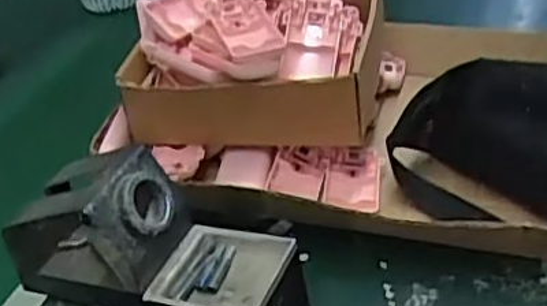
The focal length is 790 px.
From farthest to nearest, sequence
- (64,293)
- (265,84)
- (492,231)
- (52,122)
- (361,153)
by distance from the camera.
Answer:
(52,122)
(361,153)
(265,84)
(492,231)
(64,293)

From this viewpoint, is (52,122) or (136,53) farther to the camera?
(52,122)

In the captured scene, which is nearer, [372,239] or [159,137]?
[372,239]

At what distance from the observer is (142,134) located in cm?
70.6

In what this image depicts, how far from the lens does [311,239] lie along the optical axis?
2.048 ft

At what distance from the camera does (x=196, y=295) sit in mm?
449

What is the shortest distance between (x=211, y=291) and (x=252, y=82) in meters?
0.23

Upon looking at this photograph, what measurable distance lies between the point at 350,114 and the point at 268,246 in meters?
0.22

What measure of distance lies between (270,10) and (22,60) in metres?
0.41

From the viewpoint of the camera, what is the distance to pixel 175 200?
467mm

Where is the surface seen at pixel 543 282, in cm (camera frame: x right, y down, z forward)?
(19.4, 9.3, 56.8)

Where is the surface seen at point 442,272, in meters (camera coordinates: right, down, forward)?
(0.127, 0.090, 0.593)

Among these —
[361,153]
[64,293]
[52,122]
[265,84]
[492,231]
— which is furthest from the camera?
[52,122]

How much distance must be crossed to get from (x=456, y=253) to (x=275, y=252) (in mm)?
203

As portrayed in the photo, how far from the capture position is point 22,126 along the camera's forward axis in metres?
0.98

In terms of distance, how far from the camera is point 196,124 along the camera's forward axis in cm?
68.4

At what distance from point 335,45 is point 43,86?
0.46 metres

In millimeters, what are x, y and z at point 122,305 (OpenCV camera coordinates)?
(-89, 90, 461)

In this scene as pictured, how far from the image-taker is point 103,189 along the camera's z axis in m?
0.44

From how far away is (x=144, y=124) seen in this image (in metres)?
0.70

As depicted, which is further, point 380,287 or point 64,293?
point 380,287

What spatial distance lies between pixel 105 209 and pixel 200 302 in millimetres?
74

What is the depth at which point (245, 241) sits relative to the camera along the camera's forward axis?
47.9 cm
